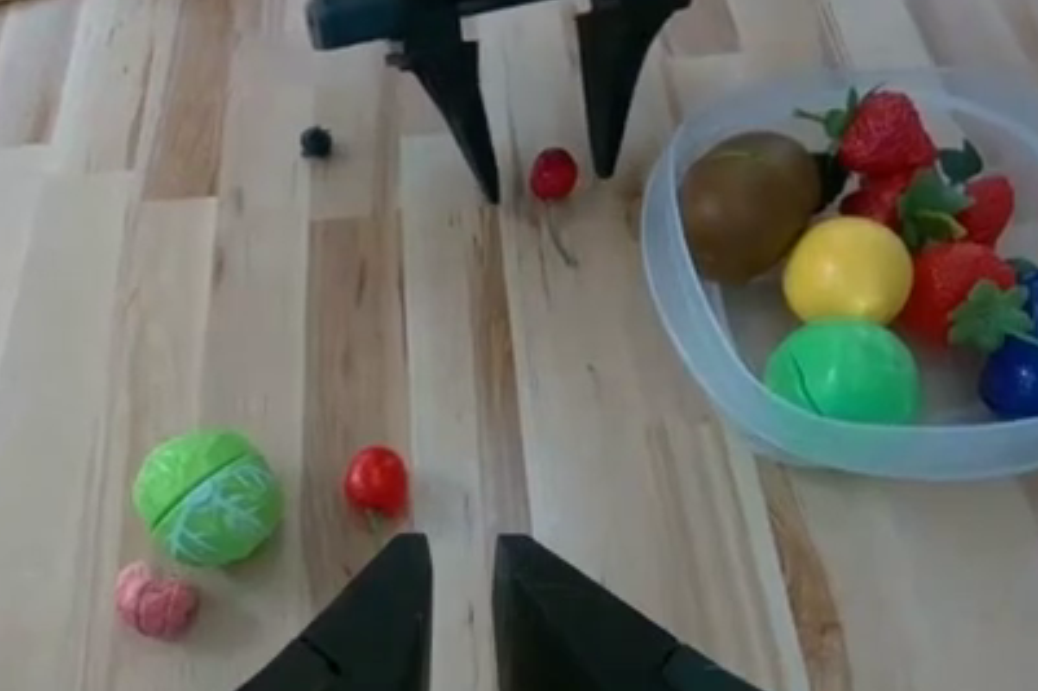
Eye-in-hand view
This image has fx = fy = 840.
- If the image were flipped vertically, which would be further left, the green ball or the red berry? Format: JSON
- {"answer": "the green ball"}
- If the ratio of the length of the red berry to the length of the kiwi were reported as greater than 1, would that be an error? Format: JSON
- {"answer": "yes"}
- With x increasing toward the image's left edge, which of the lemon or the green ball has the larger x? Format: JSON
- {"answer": "the green ball"}
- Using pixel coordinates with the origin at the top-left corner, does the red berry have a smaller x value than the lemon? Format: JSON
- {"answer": "yes"}
